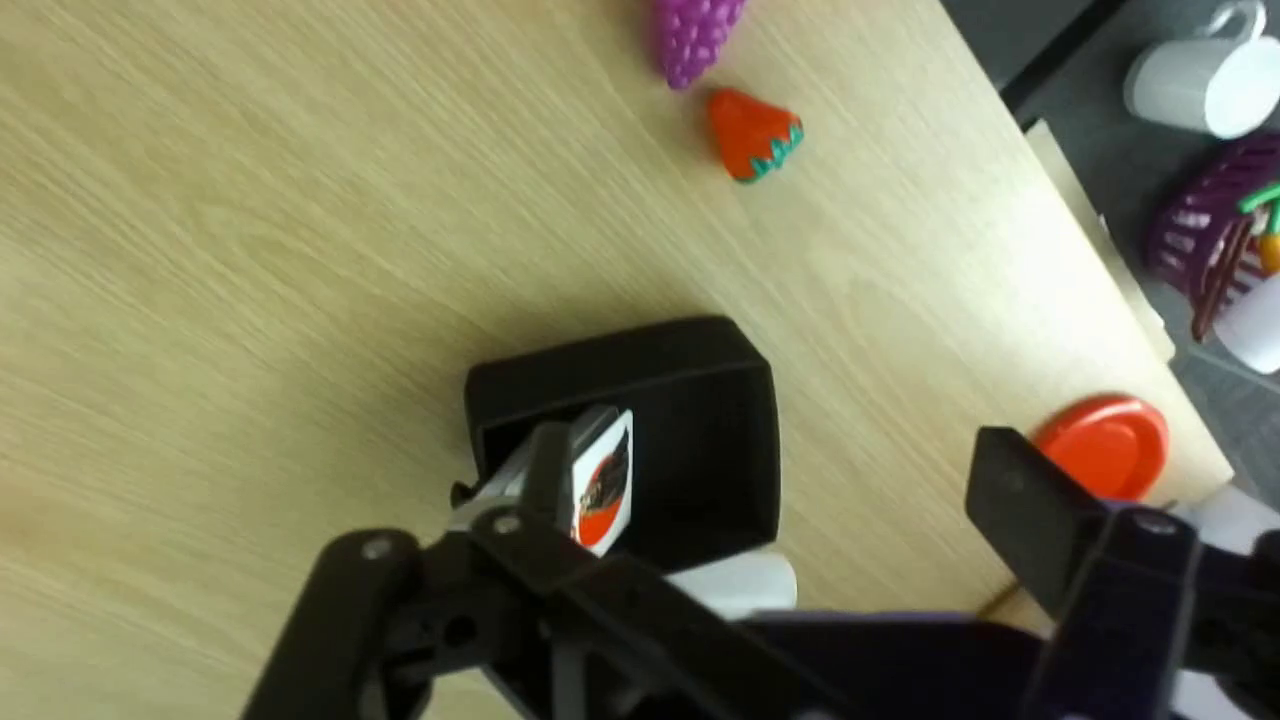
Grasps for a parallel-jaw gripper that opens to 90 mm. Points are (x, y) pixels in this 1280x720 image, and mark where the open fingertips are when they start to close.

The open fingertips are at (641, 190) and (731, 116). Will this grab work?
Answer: No

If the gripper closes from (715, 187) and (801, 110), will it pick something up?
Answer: Yes

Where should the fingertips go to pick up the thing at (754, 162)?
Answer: [[704, 97], [788, 167]]

